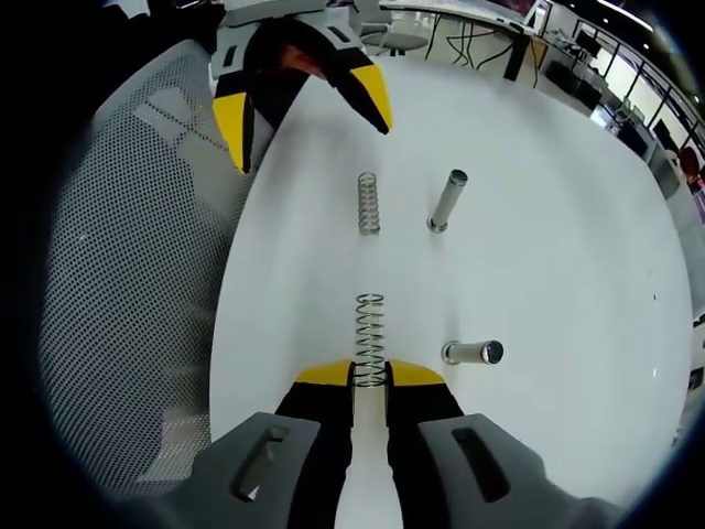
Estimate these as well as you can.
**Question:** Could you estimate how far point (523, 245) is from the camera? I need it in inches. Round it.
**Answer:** about 7 in

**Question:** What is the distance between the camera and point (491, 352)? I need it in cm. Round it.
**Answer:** about 9 cm

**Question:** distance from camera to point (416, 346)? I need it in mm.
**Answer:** about 147 mm

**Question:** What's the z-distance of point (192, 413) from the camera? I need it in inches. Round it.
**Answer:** about 5 in

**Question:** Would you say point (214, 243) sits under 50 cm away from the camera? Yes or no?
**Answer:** yes

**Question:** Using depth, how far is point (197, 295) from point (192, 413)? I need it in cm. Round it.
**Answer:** about 11 cm

